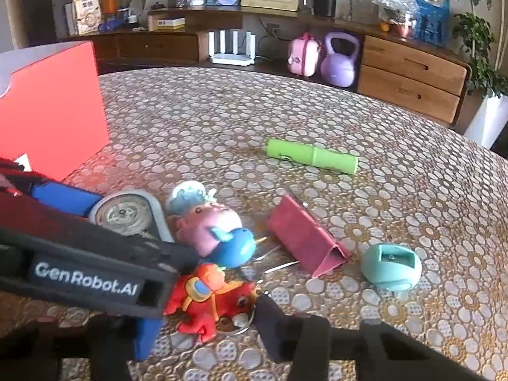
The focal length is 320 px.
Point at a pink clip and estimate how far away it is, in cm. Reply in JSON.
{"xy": [298, 230], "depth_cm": 18.8}
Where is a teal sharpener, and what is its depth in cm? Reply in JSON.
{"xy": [391, 267], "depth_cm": 16.3}
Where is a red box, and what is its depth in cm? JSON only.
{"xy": [31, 107], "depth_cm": 20.6}
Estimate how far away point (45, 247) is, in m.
0.079
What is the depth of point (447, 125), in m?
1.142
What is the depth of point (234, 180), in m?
0.257
